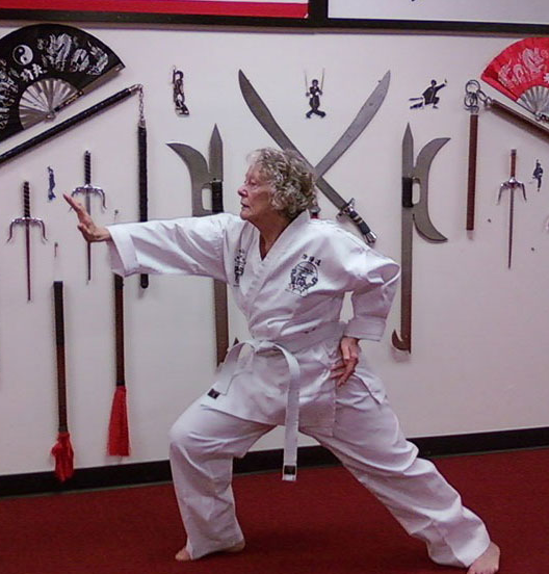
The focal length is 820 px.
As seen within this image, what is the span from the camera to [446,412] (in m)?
3.45

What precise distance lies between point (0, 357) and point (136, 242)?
0.89 meters

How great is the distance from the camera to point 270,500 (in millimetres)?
3018

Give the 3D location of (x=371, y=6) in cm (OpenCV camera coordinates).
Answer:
(37, -107, 315)

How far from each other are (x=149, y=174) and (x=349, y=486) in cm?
140

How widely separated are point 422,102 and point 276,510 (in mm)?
1664

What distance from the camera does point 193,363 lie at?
3.16 meters

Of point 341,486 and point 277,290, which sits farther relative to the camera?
point 341,486

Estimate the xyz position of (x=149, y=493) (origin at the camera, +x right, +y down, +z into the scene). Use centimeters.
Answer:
(-47, 78, 308)

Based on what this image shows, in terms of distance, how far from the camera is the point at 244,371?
2462 mm

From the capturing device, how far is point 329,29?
311 cm

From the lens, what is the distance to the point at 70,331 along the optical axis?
3020 mm

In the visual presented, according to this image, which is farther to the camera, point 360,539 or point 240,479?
point 240,479

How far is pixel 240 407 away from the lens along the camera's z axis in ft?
7.91

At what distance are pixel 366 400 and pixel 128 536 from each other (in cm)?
95

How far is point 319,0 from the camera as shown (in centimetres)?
308

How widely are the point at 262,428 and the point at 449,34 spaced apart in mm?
1779

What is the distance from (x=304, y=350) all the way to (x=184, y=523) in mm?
648

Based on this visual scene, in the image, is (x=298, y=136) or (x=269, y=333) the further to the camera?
(x=298, y=136)

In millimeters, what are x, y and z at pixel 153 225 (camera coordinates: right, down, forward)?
(-362, -185, 2449)

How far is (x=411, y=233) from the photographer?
129 inches
